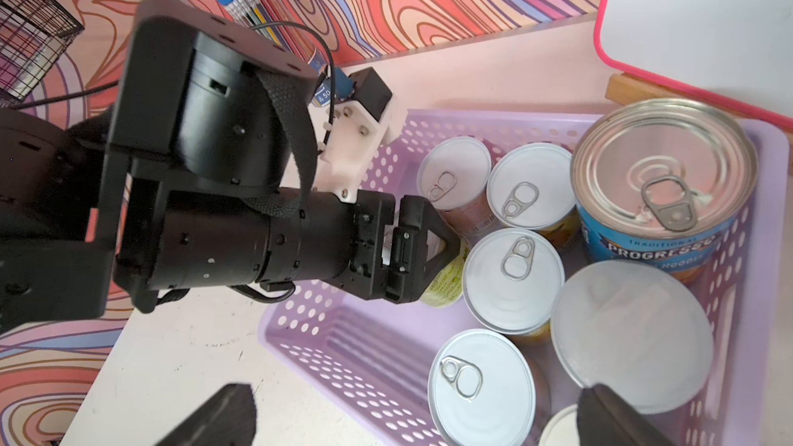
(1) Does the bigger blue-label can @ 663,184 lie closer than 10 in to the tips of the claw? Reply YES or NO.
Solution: YES
